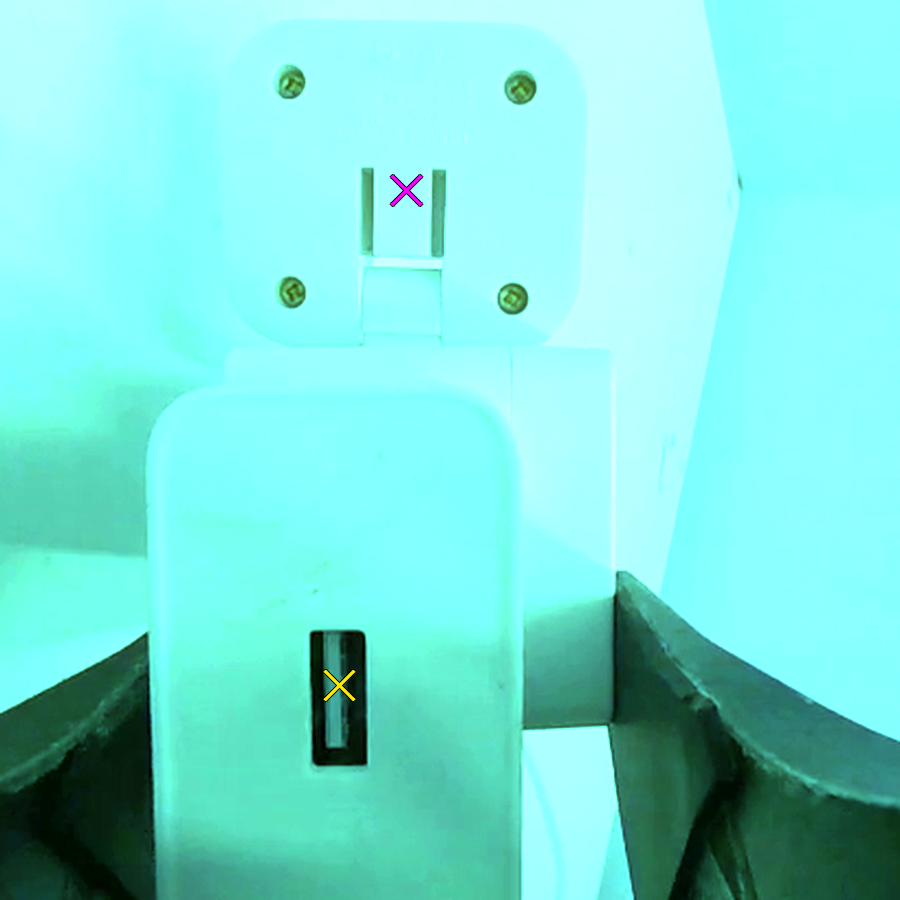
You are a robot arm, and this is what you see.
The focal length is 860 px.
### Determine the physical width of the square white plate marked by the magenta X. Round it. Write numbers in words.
Six centimetres

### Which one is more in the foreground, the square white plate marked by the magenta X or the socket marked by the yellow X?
The socket

